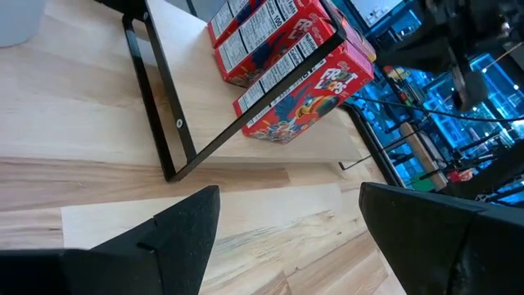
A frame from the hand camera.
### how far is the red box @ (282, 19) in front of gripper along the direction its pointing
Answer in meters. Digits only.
0.154

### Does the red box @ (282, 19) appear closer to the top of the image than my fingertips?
yes

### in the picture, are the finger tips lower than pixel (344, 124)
yes

